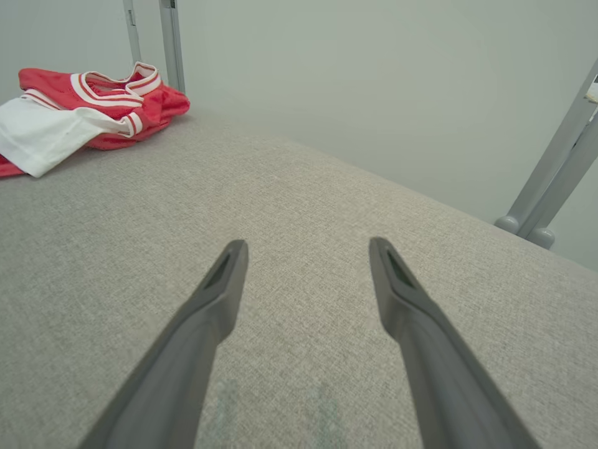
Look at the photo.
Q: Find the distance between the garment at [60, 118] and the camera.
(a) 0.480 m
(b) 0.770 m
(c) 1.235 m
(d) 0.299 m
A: d
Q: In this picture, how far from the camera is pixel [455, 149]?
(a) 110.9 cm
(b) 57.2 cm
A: b
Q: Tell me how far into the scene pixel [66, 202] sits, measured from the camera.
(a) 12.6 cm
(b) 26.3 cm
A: b
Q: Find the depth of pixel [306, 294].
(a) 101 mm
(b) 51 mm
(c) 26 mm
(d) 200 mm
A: d
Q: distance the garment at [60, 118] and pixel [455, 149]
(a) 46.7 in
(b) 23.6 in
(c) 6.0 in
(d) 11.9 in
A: b
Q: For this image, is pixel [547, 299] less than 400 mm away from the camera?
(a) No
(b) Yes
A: b
